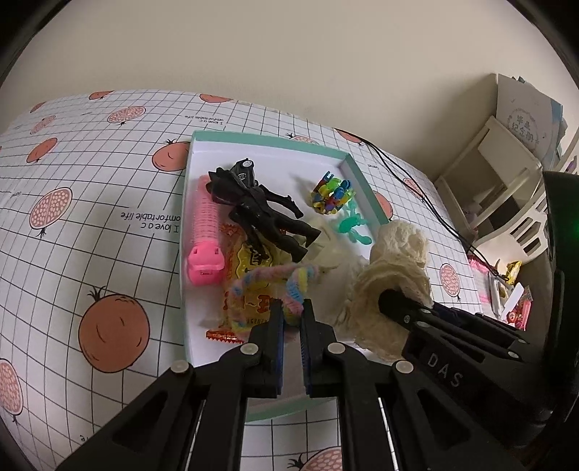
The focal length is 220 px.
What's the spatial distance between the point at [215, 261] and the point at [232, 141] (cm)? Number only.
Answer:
17.8
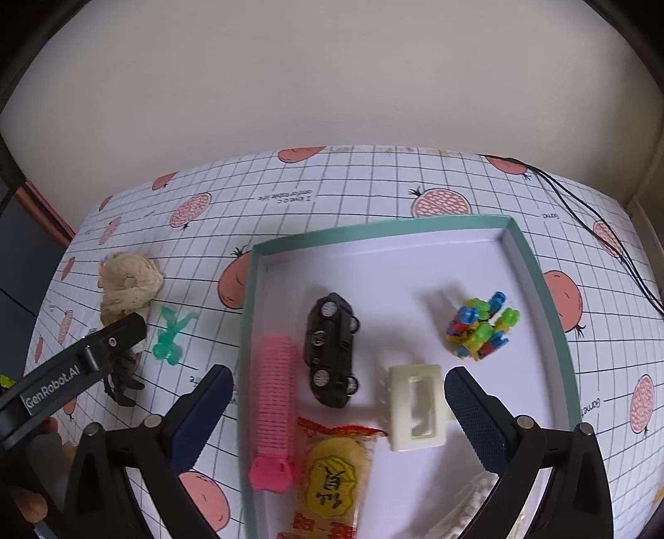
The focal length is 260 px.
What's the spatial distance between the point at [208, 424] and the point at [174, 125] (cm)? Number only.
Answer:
51.3
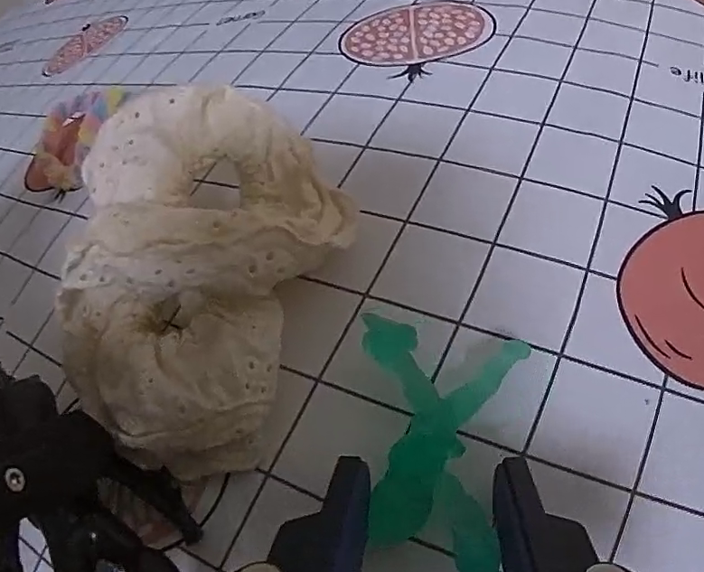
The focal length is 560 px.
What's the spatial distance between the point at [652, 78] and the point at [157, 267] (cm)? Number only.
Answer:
19.6
